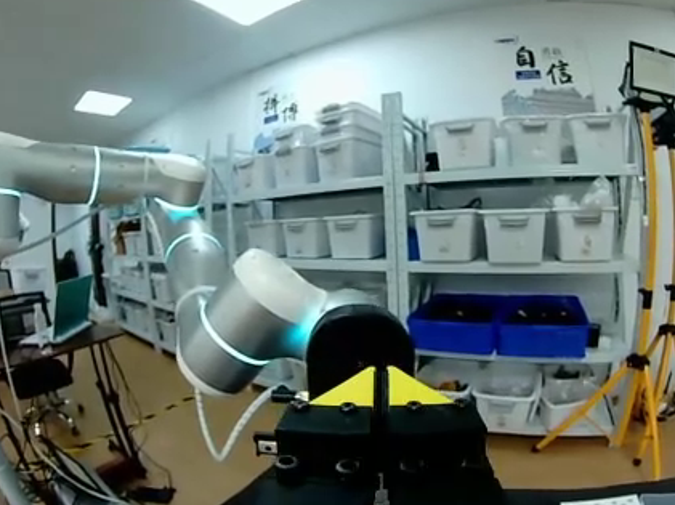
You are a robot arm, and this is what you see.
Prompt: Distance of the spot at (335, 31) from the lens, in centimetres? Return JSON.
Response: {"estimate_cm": 219.9}

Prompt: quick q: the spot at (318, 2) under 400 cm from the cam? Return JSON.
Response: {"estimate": true}

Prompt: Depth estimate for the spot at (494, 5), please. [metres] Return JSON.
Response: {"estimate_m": 1.656}

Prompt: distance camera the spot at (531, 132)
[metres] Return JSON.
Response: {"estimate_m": 1.247}

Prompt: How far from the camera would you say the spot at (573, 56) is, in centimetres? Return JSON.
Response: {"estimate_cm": 144.8}

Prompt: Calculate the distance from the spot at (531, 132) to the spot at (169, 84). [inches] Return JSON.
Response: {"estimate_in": 129.6}

